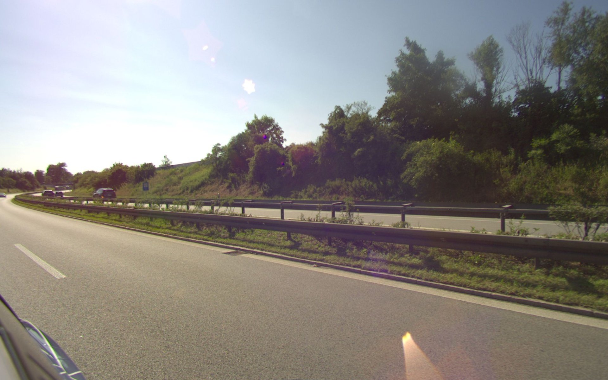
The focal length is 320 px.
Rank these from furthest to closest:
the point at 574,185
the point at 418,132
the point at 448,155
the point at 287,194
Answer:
the point at 287,194 → the point at 418,132 → the point at 448,155 → the point at 574,185

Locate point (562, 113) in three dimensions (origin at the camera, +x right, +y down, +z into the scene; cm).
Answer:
(1843, -512, 2212)

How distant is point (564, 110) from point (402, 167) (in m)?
11.0

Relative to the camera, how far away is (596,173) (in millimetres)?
17228

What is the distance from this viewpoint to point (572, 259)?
4.36m

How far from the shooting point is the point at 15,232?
13.2 m

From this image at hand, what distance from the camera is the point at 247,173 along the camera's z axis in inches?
1691

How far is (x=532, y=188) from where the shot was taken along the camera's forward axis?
1866 centimetres

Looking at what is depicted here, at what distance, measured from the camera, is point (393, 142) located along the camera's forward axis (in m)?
26.9

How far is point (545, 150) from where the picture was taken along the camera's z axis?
20.2 meters

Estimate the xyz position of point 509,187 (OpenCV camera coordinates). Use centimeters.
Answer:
(1318, -9, 1976)

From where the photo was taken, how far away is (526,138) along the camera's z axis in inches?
865

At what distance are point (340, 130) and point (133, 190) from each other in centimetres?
5595

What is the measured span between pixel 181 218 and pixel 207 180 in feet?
122

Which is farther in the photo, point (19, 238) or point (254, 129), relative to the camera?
point (254, 129)

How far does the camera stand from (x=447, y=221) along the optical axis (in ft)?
34.5

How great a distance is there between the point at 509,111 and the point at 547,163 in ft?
23.9

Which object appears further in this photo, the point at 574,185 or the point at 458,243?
the point at 574,185

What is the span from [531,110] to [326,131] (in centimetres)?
1621

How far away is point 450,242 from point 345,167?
2498cm

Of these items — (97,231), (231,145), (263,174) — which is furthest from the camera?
(231,145)

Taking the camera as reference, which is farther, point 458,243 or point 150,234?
point 150,234

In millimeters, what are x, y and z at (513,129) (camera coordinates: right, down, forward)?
(15634, -4219, 23059)
